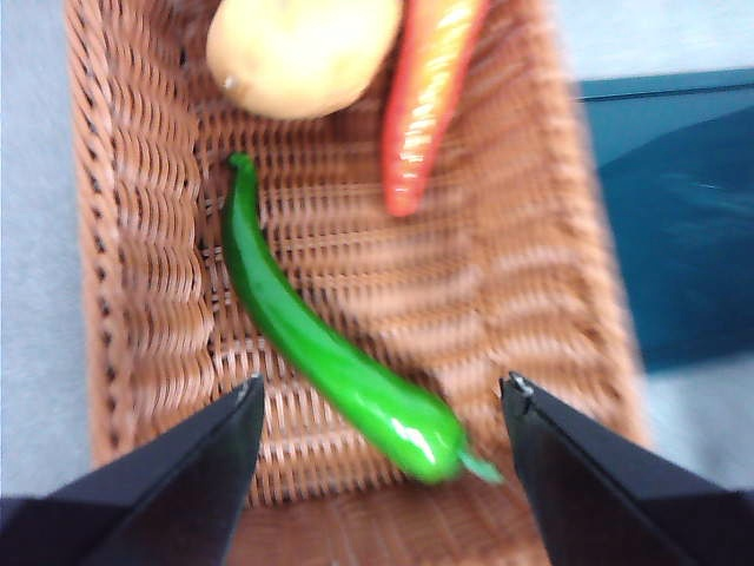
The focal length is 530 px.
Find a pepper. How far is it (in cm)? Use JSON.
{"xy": [323, 348], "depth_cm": 22.1}
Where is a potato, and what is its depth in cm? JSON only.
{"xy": [302, 54], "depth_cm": 22.6}
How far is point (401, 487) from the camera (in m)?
0.239
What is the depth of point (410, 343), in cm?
26.2
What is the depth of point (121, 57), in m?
0.211
